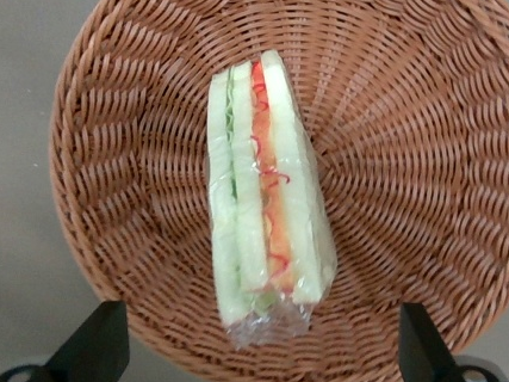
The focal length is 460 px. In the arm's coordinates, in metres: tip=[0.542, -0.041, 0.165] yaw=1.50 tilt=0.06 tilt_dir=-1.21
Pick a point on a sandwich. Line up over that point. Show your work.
Sandwich: pixel (262, 215)
Where the gripper would land: (279, 260)
Offset right in the image ≈ -0.008 m
Offset up in the image ≈ 0.016 m
Image right, in the arm's axes = (cos(yaw), sin(yaw)) = (cos(1.50), sin(1.50)) = (0.071, 0.997)
Image up, in the arm's axes = (-sin(yaw), cos(yaw)) = (-0.997, 0.071)
Move = offset right · image right + offset up · image up = -0.008 · (0.071, 0.997) + 0.016 · (-0.997, 0.071) = (-0.017, -0.007) m
Target = tip + move = (0.542, -0.041) + (-0.017, -0.007) = (0.525, -0.048) m
Length of the move = √((-0.017)² + (-0.007)²) = 0.018 m
Lined up before moving (within 0.02 m)? 0.018 < 0.02, so yes
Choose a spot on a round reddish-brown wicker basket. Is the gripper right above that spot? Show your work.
Round reddish-brown wicker basket: pixel (441, 108)
Where the gripper would land: (279, 260)
Offset right in the image ≈ 0.094 m
Offset up in the image ≈ 0.059 m
Image right, in the arm's axes = (cos(yaw), sin(yaw)) = (cos(1.50), sin(1.50)) = (0.071, 0.997)
Image up, in the arm's axes = (-sin(yaw), cos(yaw)) = (-0.997, 0.071)
Move = offset right · image right + offset up · image up = 0.094 · (0.071, 0.997) + 0.059 · (-0.997, 0.071) = (-0.052, 0.098) m
Target = tip + move = (0.542, -0.041) + (-0.052, 0.098) = (0.490, 0.057) m
Length of the move = √((-0.052)² + 0.098²) = 0.111 m
Lined up (within 0.02 m)? 0.111 ≥ 0.02, so no
